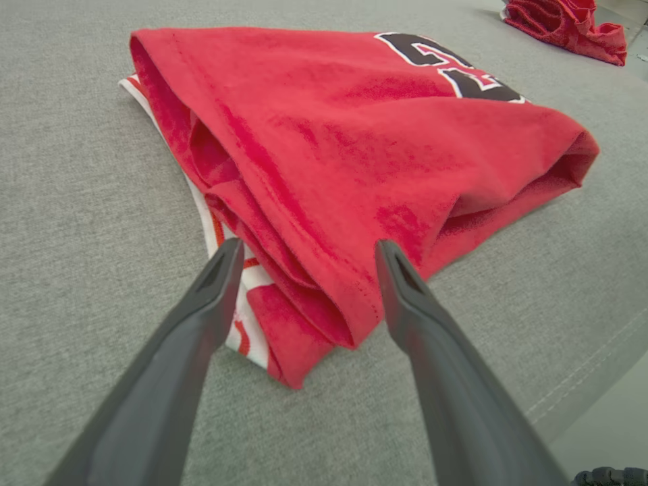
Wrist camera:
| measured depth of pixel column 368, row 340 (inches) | 5.4 |
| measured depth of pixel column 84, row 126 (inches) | 6.1 |
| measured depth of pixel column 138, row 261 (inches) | 4.9 |
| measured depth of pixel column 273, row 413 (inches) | 4.5 |
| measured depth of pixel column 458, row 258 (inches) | 6.6 |
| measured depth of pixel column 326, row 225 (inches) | 4.9 |
